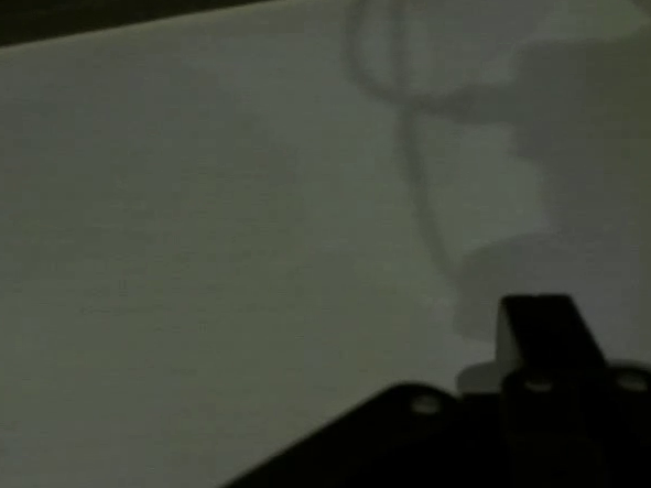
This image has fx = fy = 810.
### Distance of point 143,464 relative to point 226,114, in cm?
approximately 15.5 cm

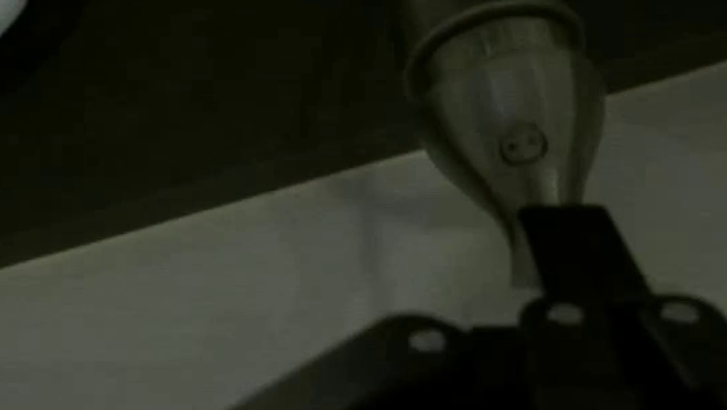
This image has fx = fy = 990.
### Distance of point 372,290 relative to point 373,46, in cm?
approximately 9.2 cm

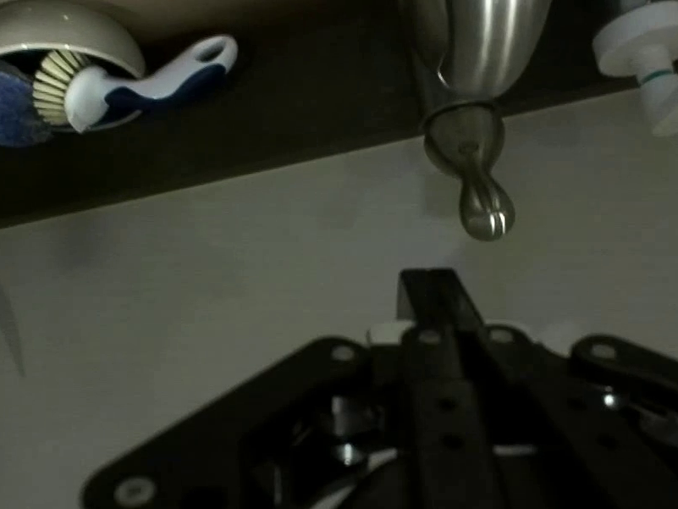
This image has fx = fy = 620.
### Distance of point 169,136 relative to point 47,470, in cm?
approximately 31.1 cm

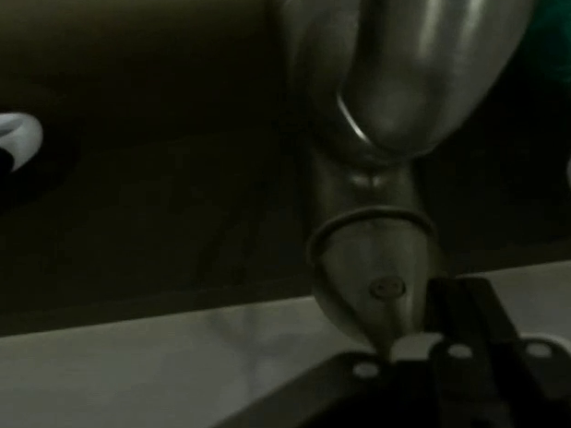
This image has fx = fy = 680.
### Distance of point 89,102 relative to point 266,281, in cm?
approximately 13.2 cm

